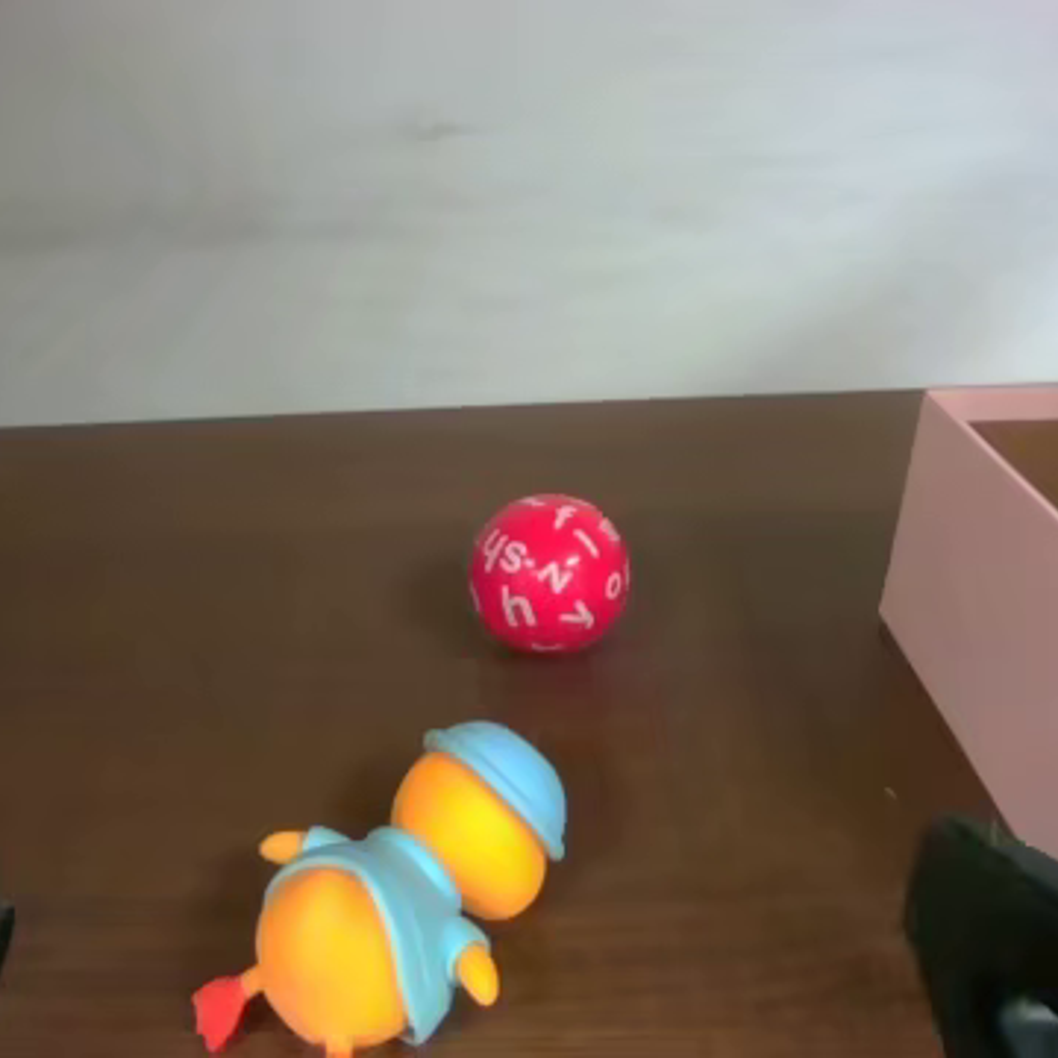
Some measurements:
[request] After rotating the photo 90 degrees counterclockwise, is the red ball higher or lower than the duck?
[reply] Higher
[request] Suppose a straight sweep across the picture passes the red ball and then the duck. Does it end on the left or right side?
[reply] Left
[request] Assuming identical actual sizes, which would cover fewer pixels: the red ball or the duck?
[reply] The red ball
